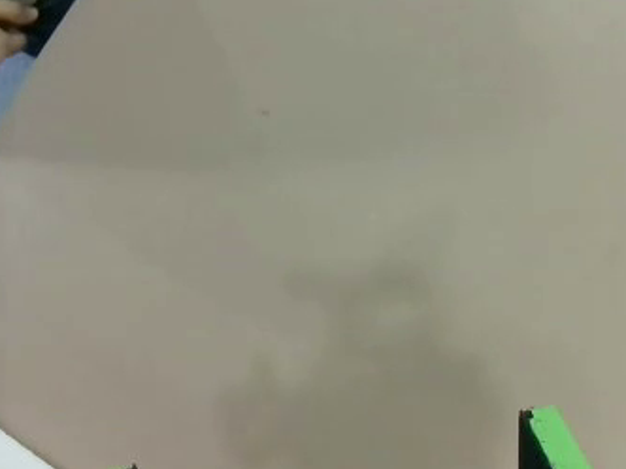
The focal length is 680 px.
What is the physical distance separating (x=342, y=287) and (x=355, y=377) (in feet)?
0.197

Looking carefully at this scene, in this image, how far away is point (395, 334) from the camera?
1.454ft

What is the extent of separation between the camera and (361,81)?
0.469m

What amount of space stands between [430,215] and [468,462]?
16.6 cm

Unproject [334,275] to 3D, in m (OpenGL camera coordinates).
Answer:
(0.014, -0.027, -0.451)

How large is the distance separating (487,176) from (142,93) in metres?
0.251

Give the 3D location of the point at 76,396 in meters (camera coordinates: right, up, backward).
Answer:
(-0.165, -0.114, -0.452)

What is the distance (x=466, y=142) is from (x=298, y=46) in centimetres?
13.6

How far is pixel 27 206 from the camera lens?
47.4 cm

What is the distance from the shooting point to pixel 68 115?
0.481m

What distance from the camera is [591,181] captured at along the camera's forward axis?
448 mm

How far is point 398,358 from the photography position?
0.441 m

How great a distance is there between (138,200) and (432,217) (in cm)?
20.3

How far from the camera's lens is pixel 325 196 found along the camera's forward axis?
459mm

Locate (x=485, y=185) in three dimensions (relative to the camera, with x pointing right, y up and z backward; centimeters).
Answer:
(11.7, 3.3, -45.3)

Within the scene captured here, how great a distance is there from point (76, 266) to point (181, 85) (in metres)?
0.150

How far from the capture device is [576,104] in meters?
0.456

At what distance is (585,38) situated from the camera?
18.21 inches
